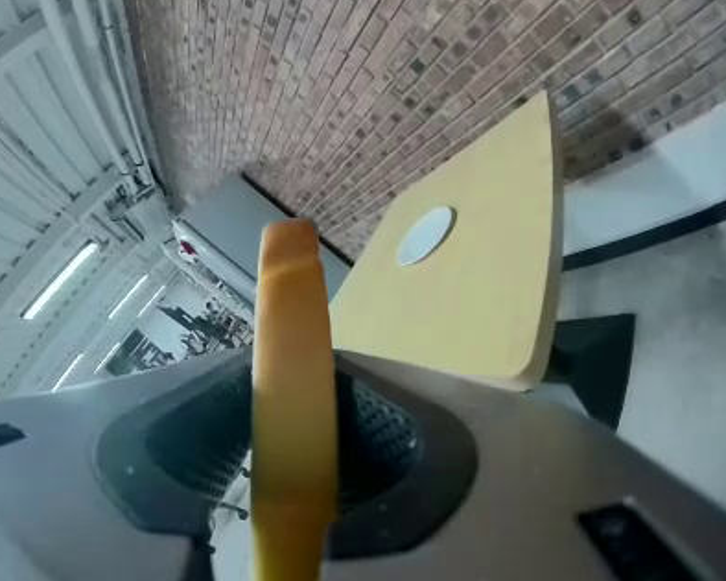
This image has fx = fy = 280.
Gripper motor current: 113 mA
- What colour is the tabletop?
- Pale yellow.
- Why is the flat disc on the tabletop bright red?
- It isn't red; it's white.
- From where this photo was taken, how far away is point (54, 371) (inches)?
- around 144.2 inches
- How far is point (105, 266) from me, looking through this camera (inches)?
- around 142.1 inches
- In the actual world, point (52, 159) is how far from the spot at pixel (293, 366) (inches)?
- around 122.6 inches
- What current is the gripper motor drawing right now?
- The gripper motor is drawing 113 mA.
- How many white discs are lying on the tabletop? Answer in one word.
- One
